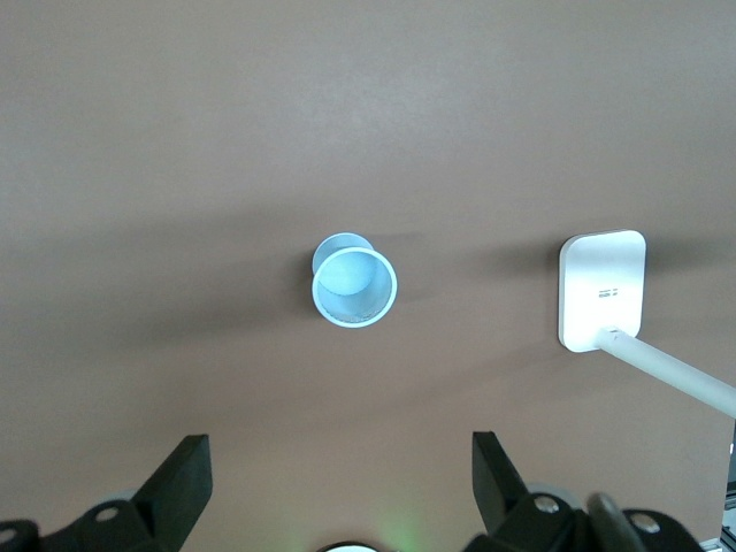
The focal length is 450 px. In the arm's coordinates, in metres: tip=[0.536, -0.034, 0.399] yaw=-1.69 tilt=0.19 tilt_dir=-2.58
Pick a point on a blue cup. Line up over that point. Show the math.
Blue cup: pixel (353, 283)
Spot straight below the gripper: (319, 242)
Error right in the picture ≈ 0.041 m
Error up in the picture ≈ -0.051 m
Picture right, in the arm's axes = (cos(yaw), sin(yaw)) = (cos(-1.69), sin(-1.69)) = (-0.119, -0.993)
Picture up, in the arm's axes = (-sin(yaw), cos(yaw)) = (0.993, -0.119)
Move = error right * picture right + error up * picture up = 0.041 * (-0.119, -0.993) + (-0.051) * (0.993, -0.119) = (-0.056, -0.035) m
Target = tip + move = (0.536, -0.034) + (-0.056, -0.035) = (0.480, -0.069) m
Distance to move = sqrt((-0.056)^2 + (-0.035)^2) = 0.066 m
Lined up to begin with (within 0.02 m)? 0.066 >= 0.02, so no
